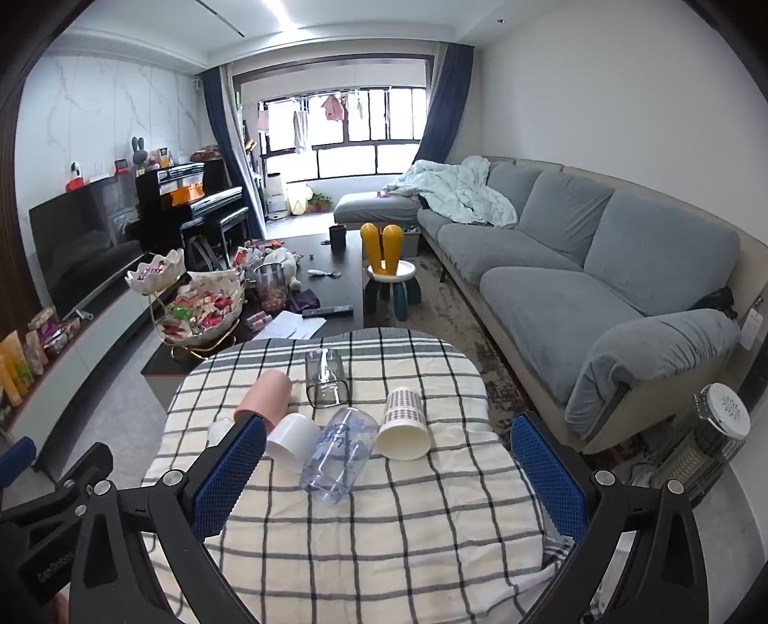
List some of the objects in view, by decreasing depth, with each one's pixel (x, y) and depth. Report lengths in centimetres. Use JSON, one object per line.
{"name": "light green blanket", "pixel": [460, 193], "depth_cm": 203.4}
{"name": "yellow rabbit-ear stool", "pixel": [385, 268], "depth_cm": 148.2}
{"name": "clear gray glass", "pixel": [327, 385], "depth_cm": 50.1}
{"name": "pink cup", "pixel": [269, 397], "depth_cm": 40.7}
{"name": "white cup", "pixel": [403, 434], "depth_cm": 36.0}
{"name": "white cup", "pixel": [293, 440], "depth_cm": 34.5}
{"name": "clear blue plastic cup", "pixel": [344, 446], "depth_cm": 33.4}

